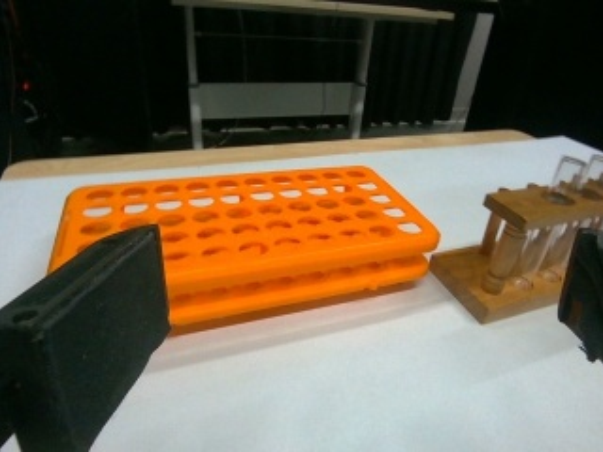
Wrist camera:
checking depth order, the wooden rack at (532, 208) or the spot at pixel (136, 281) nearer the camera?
The closer one is the spot at pixel (136, 281).
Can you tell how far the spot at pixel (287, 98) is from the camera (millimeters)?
Roughly 1817 mm.
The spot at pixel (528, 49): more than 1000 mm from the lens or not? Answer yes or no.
Yes
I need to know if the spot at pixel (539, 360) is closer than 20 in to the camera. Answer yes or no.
Yes
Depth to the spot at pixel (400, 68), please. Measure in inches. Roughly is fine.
Roughly 93 in from the viewpoint.
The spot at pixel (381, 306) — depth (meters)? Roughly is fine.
Roughly 0.29 m from the viewpoint.
